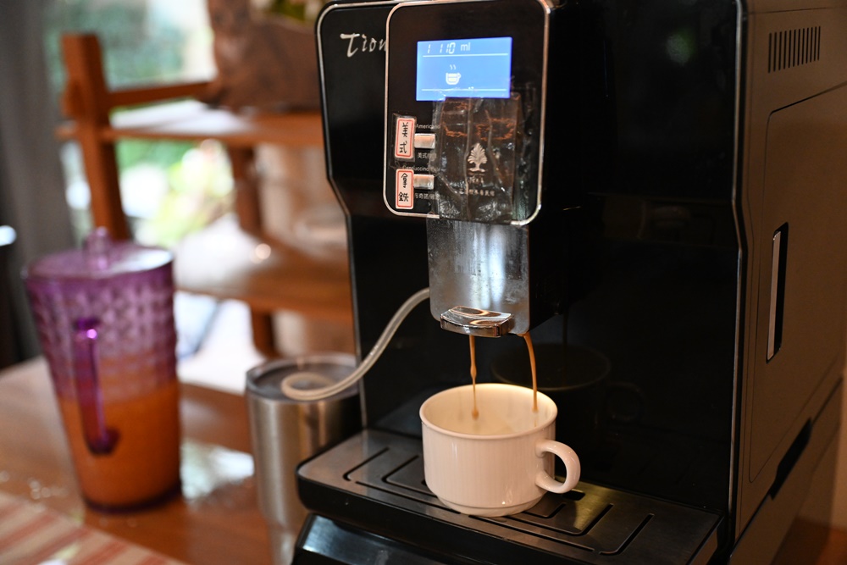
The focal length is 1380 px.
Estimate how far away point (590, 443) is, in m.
0.973
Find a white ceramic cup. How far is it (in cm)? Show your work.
Position in the image: (493, 449)
Endpoints: (423, 432), (578, 471)
Span in the image = sqrt((578 - 423)^2 + (471 - 432)^2) = 160 px
Physical span: about 10.7 cm
Distance = focal length * physical span / span in the image = 1380 * 10.7 / 160 = 92.3 cm
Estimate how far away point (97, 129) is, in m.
1.451
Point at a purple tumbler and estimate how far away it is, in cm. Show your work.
Position in the image: (113, 366)
Endpoints: (92, 234), (135, 506)
Span in the image = sqrt((135 - 92)^2 + (506 - 234)^2) = 275 px
Physical span: about 24.5 cm
Distance = focal length * physical span / span in the image = 1380 * 24.5 / 275 = 122.9 cm
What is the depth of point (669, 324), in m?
0.933
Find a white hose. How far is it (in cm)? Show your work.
Position in the image: (360, 369)
Endpoints: (292, 398), (428, 296)
Span in the image = sqrt((428 - 292)^2 + (398 - 296)^2) = 170 px
Physical span: about 12.7 cm
Distance = focal length * physical span / span in the image = 1380 * 12.7 / 170 = 103.1 cm
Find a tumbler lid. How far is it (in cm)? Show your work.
Position in the image: (99, 260)
Endpoints: (26, 268), (170, 253)
Span in the image = sqrt((170 - 26)^2 + (268 - 253)^2) = 145 px
Physical span: about 12.9 cm
Distance = focal length * physical span / span in the image = 1380 * 12.9 / 145 = 122.8 cm
